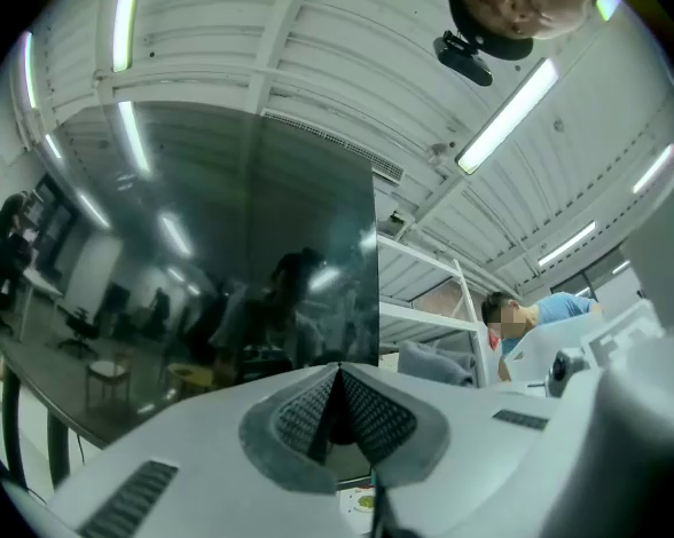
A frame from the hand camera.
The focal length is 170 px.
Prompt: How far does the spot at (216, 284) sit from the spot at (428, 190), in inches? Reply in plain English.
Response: The actual distance between the spot at (428, 190) and the spot at (216, 284) is close to 81.5 inches.

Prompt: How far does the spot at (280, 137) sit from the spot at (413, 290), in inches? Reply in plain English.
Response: The actual distance between the spot at (413, 290) and the spot at (280, 137) is close to 55.9 inches.

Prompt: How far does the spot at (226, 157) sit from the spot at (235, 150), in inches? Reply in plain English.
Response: The actual distance between the spot at (235, 150) and the spot at (226, 157) is close to 1.2 inches.

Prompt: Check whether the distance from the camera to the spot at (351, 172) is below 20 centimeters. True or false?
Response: false

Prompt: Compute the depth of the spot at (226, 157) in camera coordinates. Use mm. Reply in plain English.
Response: In camera coordinates, the spot at (226, 157) has a depth of 251 millimeters.

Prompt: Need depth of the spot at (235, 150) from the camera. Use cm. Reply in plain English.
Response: The range from the camera to the spot at (235, 150) is 26.7 centimeters.

